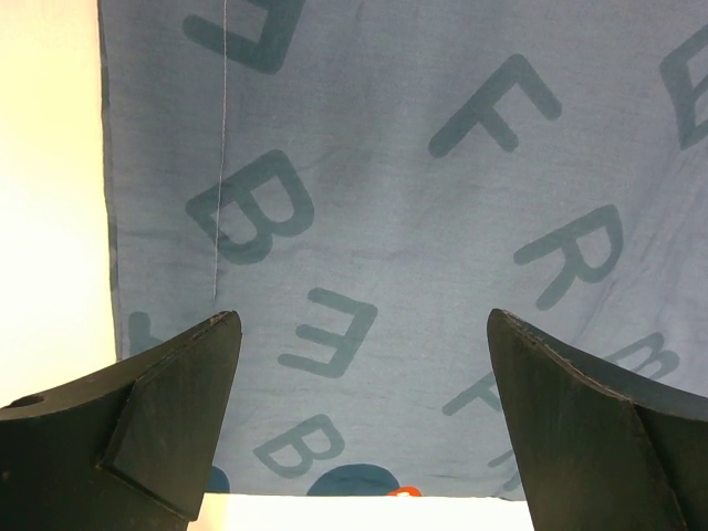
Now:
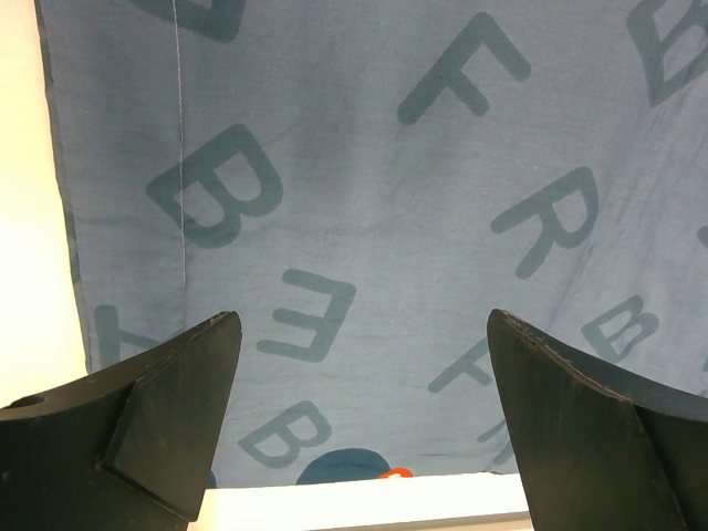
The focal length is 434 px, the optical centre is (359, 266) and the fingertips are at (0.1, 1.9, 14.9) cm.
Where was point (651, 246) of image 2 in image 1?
[675, 285]
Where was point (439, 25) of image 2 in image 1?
[474, 65]
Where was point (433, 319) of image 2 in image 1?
[450, 343]
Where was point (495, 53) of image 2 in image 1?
[527, 93]
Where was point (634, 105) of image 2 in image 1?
[664, 147]
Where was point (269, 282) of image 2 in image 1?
[295, 299]
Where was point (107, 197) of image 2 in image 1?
[149, 212]
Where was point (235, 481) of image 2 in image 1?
[247, 488]
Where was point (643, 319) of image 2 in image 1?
[663, 356]
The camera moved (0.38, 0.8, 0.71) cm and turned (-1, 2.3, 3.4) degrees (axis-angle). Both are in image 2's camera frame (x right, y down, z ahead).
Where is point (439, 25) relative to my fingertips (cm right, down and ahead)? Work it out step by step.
Same point in image 1: (474, 65)
Lens distortion: small
Without the rotation = (474, 65) rotated by (1, -2.3, -3.4) degrees = (444, 52)
Shift in y = 52 - 25 = 27 px
Pixels from centre = 52 - 266 = -214 px
Depth = (focal length · move down - pixels from centre · move ahead) / shift = (434 · 0.8 - (-214) · 0.71) / 27 = (347.2 - (-151.94)) / 27 = 499.14 / 27 = 18.5 cm
Right of the camera ≈ 3.5 cm
Down from the camera ≈ -10.4 cm
Offset = (right, down, depth) - fingertips = (3.5, -10.4, 18.5) - (0.1, 1.9, 14.9) = (3.4, -12.3, 3.6) cm
Between the fingers? no
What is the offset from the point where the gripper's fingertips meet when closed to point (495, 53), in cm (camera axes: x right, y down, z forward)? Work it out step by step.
Same point in image 1: (527, 93)
Lens distortion: small
Without the rotation = (527, 93) rotated by (1, -2.3, -3.4) degrees = (498, 78)
Shift in y = 78 - 53 = 25 px
Pixels from centre = 78 - 266 = -188 px
Depth = (focal length · move down - pixels from centre · move ahead) / shift = (434 · 0.8 - (-188) · 0.71) / 25 = (347.2 - (-133.48)) / 25 = 480.68 / 25 = 19.2 cm
Right of the camera = (x - centre x) · depth / focal length = (495 - 359) · 19.2 / 434 = 6.0 cm
Down from the camera = (y - centre y) · depth / focal length = (53 - 266) · 19.2 / 434 = -9.4 cm
Offset = (right, down, depth) - fingertips = (6.0, -9.4, 19.2) - (0.1, 1.9, 14.9) = (5.9, -11.3, 4.3) cm
Between the fingers? no
